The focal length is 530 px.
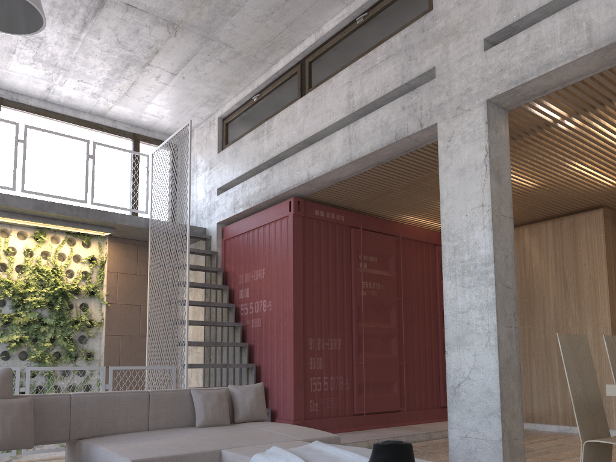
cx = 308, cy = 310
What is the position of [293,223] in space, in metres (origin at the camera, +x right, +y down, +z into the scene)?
(-0.19, -1.13, 6.87)

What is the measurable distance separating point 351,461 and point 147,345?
5.53 meters

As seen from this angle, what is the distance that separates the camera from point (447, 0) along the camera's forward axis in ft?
16.2

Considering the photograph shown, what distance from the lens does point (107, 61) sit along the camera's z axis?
23.4ft

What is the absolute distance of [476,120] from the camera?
15.1 ft

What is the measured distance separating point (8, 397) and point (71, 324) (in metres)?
4.67

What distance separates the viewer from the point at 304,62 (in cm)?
685

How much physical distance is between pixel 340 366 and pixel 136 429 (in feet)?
11.2

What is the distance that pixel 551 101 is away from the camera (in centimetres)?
458

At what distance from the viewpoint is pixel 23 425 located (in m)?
3.61

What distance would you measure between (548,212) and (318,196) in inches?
139

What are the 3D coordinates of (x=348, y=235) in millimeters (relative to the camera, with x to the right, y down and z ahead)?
(569, -1066, 7497)

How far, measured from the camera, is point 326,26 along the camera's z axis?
6.39 meters

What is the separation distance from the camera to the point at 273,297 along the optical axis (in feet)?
23.5

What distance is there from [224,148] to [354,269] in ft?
9.80

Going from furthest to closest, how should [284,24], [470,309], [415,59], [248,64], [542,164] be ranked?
[248,64] > [284,24] > [542,164] > [415,59] > [470,309]

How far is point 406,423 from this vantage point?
25.8ft

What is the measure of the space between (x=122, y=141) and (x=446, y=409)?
6.98 meters

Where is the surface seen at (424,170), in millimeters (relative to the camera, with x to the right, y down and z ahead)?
(1360, -1635, 6163)

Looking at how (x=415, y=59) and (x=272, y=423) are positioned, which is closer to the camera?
(x=272, y=423)

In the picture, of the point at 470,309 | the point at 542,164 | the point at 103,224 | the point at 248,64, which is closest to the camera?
the point at 470,309

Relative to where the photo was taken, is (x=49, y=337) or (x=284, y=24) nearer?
(x=284, y=24)

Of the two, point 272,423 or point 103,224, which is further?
point 103,224
